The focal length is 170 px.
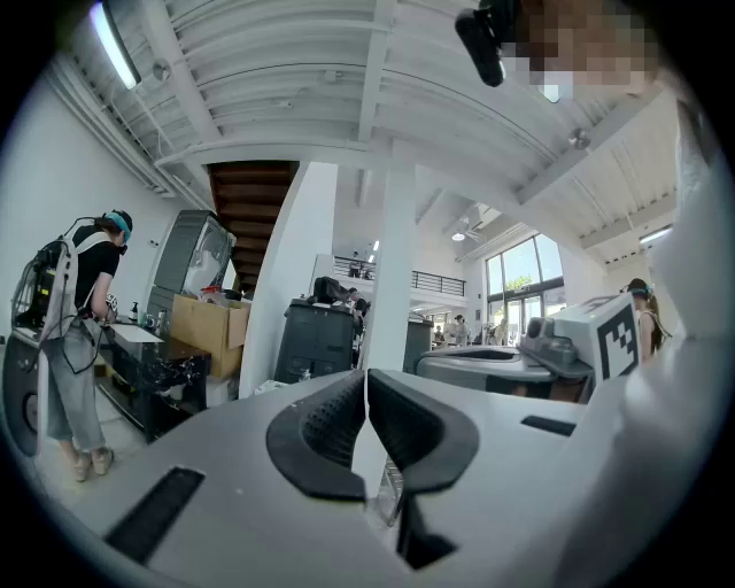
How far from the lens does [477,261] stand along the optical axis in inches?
260.43

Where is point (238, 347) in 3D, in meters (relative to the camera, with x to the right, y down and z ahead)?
(-0.868, 0.403, 1.003)

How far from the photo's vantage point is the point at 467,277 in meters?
6.567

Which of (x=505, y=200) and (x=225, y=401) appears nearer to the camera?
(x=225, y=401)

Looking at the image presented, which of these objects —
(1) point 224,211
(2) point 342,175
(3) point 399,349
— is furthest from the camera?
(2) point 342,175

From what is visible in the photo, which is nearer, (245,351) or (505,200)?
(245,351)

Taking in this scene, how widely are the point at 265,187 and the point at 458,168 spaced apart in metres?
2.181

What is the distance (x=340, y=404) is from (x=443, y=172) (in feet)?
6.147

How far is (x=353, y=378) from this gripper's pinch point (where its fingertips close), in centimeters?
2.2

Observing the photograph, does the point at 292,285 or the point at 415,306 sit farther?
the point at 415,306

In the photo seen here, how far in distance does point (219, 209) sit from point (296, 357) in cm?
230.4

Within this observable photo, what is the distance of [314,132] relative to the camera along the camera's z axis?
1187 mm

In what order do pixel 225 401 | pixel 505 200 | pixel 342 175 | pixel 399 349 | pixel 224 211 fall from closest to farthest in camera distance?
1. pixel 399 349
2. pixel 225 401
3. pixel 505 200
4. pixel 224 211
5. pixel 342 175

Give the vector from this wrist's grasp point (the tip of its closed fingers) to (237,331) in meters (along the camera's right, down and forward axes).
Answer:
(-0.834, 0.222, 0.849)

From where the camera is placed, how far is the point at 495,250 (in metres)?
5.840

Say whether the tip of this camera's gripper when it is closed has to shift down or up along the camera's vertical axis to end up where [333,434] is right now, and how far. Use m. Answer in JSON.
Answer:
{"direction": "down", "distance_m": 0.018}

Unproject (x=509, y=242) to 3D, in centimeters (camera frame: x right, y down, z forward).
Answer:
(533.9, -170.4, 516.4)

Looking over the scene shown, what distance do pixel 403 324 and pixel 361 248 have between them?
5.437 meters

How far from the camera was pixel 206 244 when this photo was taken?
1287 millimetres

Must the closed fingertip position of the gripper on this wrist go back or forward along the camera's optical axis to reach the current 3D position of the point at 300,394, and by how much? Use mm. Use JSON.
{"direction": "back", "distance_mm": 40}

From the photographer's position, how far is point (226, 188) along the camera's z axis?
1704 mm

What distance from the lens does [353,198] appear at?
17.115 feet

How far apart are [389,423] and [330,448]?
0.033 meters

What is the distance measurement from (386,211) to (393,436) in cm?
123.1

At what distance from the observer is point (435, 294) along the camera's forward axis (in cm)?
655.2

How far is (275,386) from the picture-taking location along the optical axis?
79.4 centimetres

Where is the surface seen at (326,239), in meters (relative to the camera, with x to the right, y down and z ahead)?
(-0.743, -0.981, 3.297)
